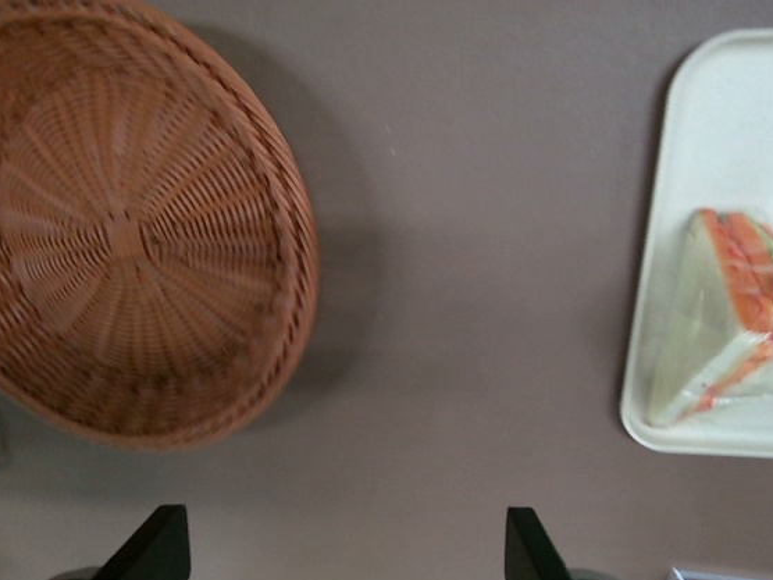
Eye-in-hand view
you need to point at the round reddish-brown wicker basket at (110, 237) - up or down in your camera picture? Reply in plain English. The gripper, to aim squarely at the round reddish-brown wicker basket at (110, 237), must move in the image up.
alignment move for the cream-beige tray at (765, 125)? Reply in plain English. The alignment correction needed for the cream-beige tray at (765, 125) in the tool frame is 23.3 cm to the right and 15.1 cm up.
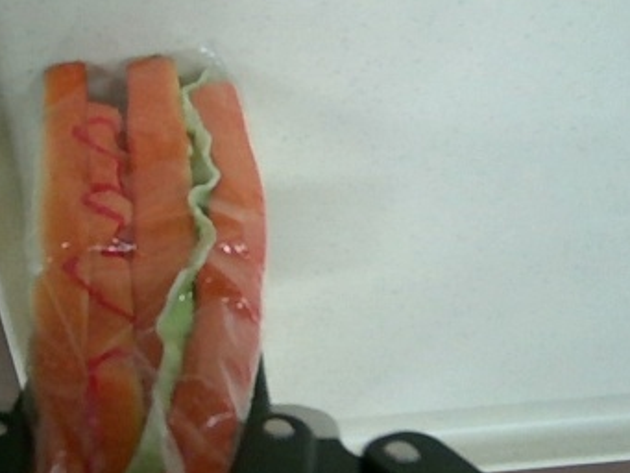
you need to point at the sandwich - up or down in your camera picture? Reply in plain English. The gripper, to aim squarely at the sandwich, must move in the image up.
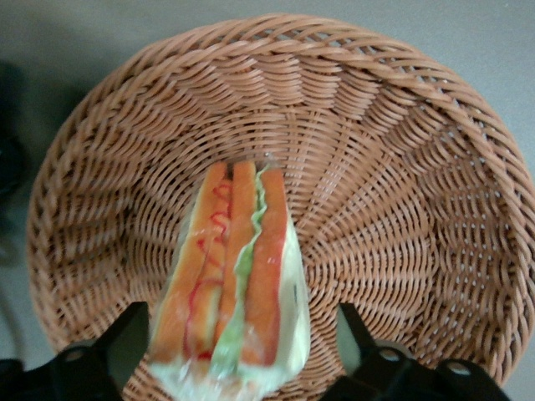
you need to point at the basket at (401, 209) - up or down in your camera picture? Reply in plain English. The gripper, to aim squarely at the basket at (401, 209), must move in the image up.
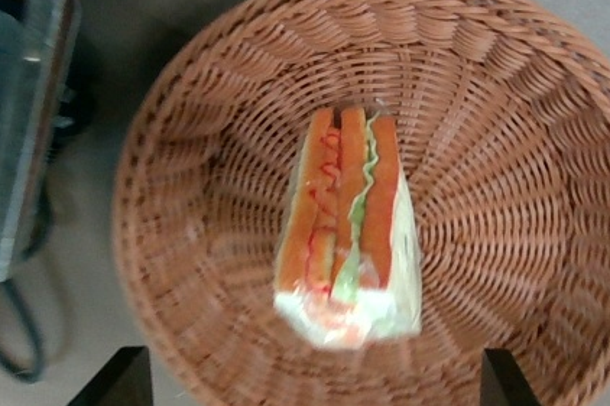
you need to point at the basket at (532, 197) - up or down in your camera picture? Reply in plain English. The gripper, to aim squarely at the basket at (532, 197), must move in the image up.
